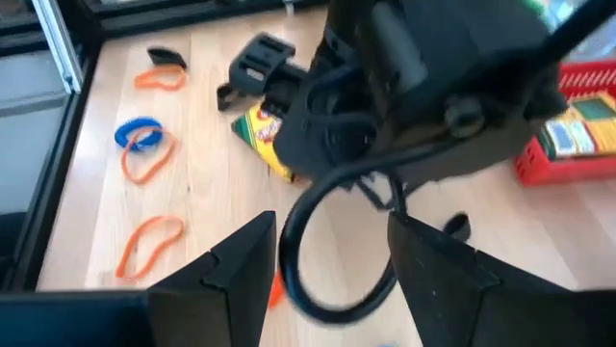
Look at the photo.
(1) Camera-to-point (242, 90) range? Roughly is fine.
Solution: 9 inches
(2) How far are point (212, 109) and point (320, 69) from each other? Roughly is fine.
Solution: 9 inches
(3) quick q: point (495, 102) under 3.1 inches from the cam? (Y/N)
Solution: N
